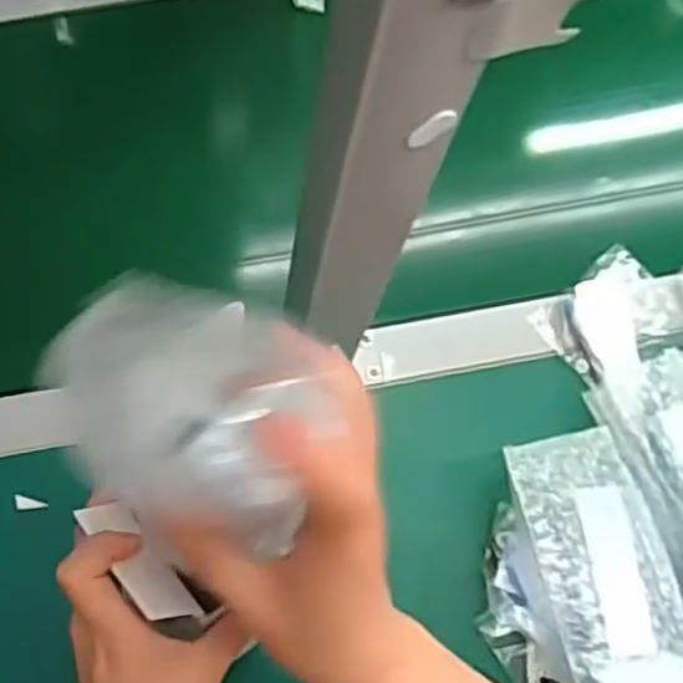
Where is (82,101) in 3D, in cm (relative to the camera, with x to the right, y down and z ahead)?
(-24.5, -22.2, 77.1)

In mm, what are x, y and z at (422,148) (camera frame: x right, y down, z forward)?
(25, -63, 294)

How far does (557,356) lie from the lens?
600mm

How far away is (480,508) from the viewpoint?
1.930 ft

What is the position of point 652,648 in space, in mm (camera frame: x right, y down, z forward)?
(178, 181, 505)

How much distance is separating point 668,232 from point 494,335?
0.15 meters

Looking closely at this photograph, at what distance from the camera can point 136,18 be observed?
0.77m

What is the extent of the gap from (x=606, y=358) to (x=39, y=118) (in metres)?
0.53

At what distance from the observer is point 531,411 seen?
23.10 inches

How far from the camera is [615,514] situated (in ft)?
1.75

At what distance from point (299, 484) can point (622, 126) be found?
0.89 m

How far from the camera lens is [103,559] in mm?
331

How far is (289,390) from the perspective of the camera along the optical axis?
0.26 metres

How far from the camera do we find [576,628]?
0.49 metres

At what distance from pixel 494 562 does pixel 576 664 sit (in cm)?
8.0

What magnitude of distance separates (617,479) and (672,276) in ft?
0.56

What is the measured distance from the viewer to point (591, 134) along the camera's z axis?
1051 mm
